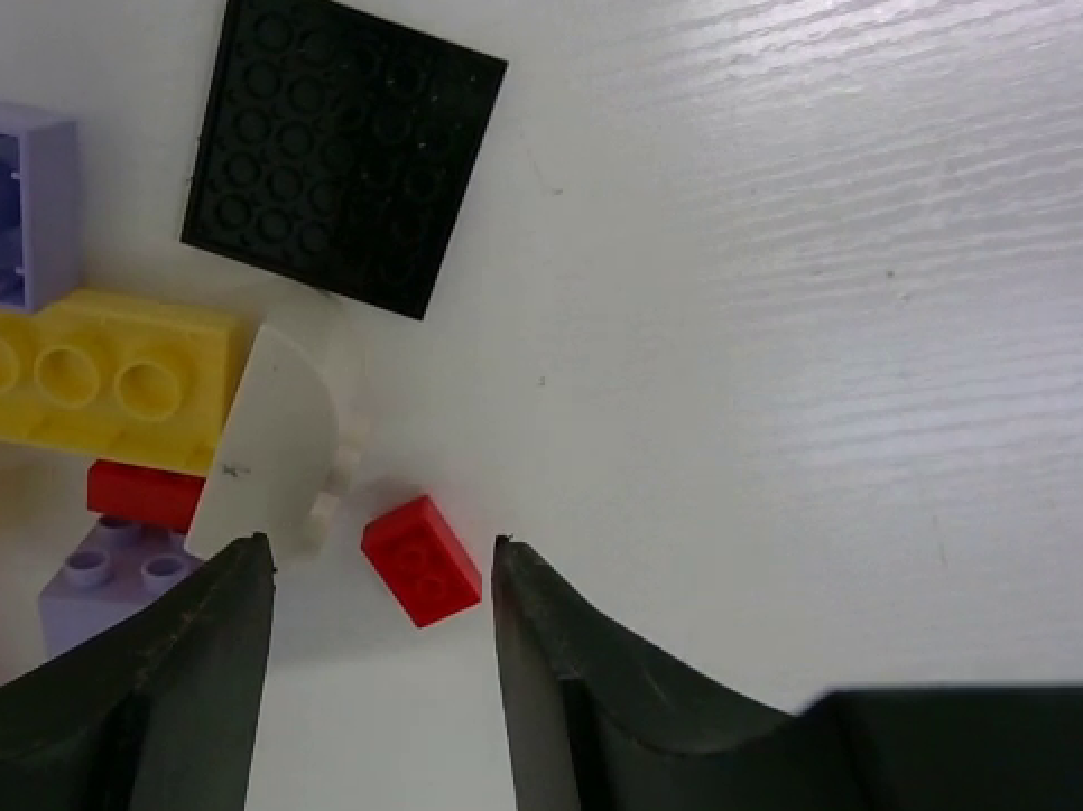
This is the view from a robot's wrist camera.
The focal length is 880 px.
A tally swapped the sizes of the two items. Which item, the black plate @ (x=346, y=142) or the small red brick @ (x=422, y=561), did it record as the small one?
the black plate
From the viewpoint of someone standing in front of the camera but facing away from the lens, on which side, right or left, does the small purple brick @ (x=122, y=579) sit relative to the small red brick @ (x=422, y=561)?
left
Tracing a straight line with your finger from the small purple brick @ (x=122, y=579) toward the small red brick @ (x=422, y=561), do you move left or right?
right
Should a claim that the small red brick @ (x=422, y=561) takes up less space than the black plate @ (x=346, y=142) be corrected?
no
